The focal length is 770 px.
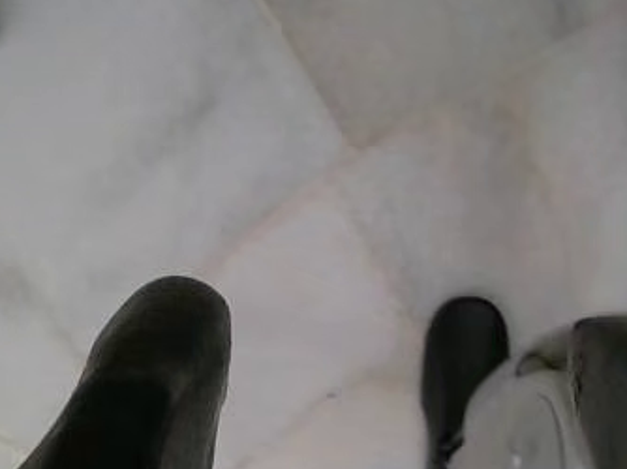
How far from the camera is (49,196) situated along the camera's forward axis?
25.20 inches

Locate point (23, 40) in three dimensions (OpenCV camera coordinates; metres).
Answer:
(-0.235, -0.157, 0.641)

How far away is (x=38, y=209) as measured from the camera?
0.640m

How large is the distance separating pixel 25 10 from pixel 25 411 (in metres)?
0.330

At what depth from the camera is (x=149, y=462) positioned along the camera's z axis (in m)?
0.063

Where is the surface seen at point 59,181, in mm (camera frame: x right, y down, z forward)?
(-209, -43, 640)

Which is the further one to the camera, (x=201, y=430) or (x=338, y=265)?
(x=338, y=265)

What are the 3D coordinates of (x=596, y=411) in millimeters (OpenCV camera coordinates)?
(37, 23, 95)

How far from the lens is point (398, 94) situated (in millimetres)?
625

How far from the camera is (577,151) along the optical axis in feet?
2.024

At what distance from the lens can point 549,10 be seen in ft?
2.031

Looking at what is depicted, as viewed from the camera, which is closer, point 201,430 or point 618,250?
point 201,430

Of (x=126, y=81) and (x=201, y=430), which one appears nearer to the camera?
(x=201, y=430)

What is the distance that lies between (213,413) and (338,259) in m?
0.535

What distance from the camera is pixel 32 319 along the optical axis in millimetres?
640

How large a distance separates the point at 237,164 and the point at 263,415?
0.683ft

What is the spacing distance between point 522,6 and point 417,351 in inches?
11.50

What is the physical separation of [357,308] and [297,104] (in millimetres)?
174

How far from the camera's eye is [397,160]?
0.624m

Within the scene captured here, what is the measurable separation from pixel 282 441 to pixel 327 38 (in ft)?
1.089

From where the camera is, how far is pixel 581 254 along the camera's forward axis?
2.020 ft
